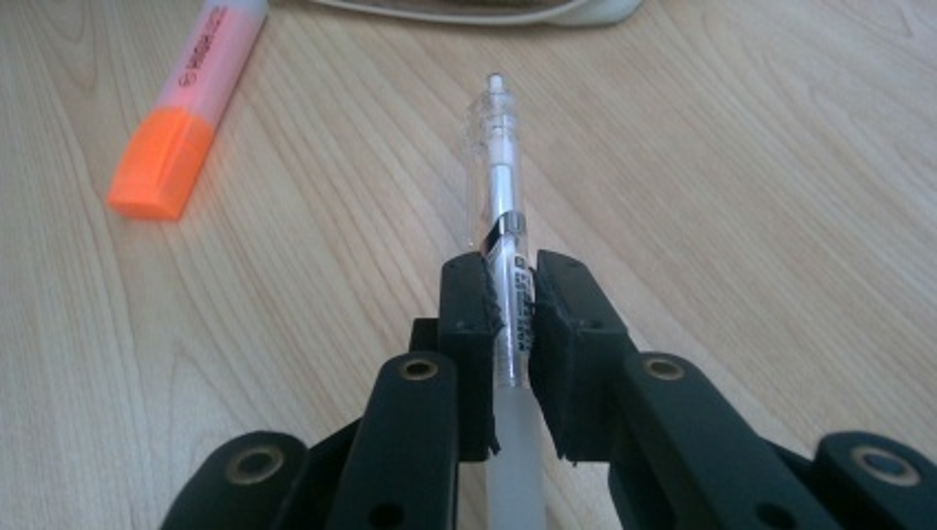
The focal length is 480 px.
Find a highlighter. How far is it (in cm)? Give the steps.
Location: (171, 142)
Endpoints: (159, 93), (220, 119)
Size in the image = sqrt((220 - 159)^2 + (119 - 93)^2) = 66 px
Actual size: about 2.4 cm
Depth = focal length * actual size / size in the image = 480 * 2.4 / 66 = 17.5 cm
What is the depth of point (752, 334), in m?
0.136
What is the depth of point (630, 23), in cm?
19.6
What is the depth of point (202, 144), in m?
0.178
